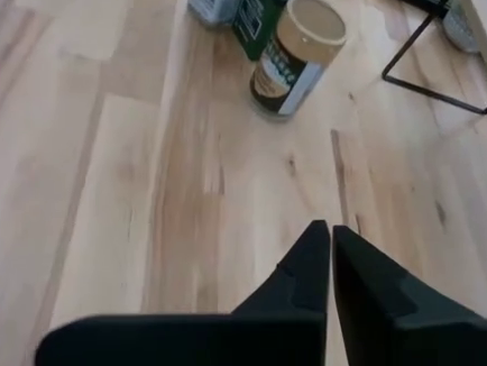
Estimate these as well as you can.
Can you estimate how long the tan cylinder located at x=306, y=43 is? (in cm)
11.3
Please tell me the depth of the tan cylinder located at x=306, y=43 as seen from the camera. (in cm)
29.3
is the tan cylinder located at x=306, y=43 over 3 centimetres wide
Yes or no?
Yes
